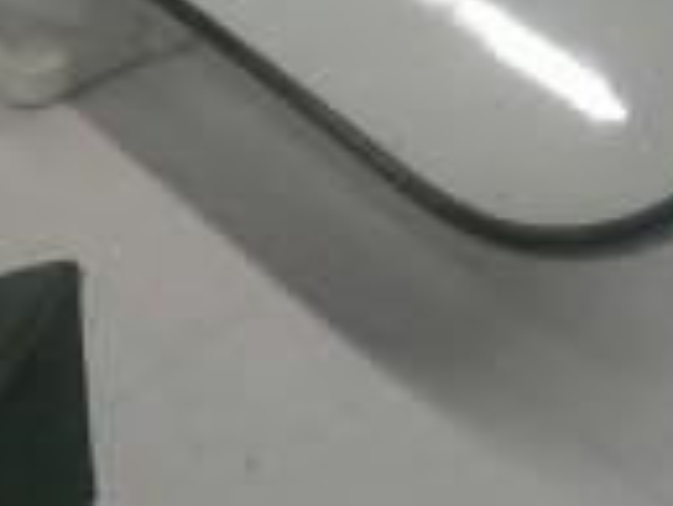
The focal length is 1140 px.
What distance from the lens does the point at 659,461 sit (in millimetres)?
169

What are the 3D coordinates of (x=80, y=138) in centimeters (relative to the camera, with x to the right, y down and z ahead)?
(-4.5, -2.0, 20.2)

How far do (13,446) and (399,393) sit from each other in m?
0.099

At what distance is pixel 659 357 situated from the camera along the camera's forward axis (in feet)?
0.598

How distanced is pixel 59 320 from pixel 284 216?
0.344 feet

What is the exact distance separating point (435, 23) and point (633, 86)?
0.030 metres

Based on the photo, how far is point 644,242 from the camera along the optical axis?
0.148 meters

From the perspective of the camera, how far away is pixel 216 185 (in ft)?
0.649

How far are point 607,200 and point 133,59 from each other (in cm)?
10.1

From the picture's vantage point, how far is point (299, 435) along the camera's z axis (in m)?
0.167

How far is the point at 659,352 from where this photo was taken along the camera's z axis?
0.600 ft

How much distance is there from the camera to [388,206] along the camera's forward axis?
0.198 m

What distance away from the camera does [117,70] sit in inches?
8.37

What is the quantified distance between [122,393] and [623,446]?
0.248 ft

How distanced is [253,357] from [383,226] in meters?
0.035

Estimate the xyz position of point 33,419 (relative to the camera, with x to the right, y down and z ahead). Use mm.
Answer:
(-23, 13, 85)

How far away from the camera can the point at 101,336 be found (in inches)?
6.90

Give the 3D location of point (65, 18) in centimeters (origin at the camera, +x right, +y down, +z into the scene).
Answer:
(-4.5, -3.9, 19.1)
